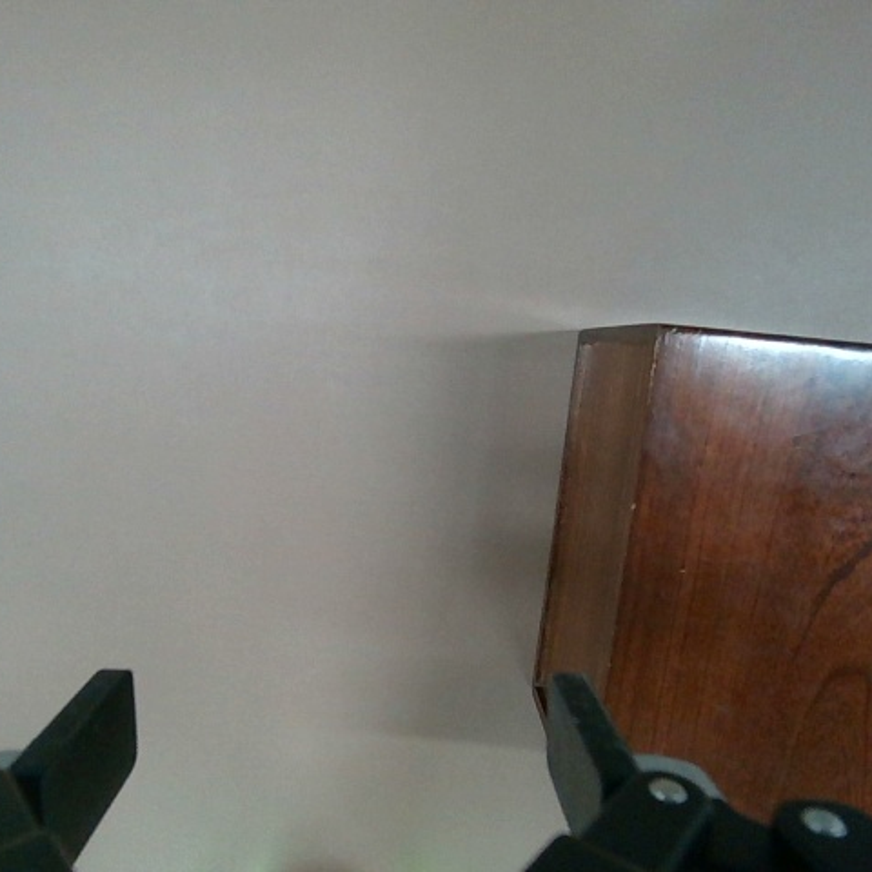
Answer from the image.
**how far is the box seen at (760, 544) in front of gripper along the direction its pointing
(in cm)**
27.5 cm.

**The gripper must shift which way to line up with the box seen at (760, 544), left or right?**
Right.

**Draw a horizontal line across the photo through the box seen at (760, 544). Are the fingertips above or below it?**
Below.

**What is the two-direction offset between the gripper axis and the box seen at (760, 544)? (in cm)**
Right: 24.5 cm / down: 2.5 cm.

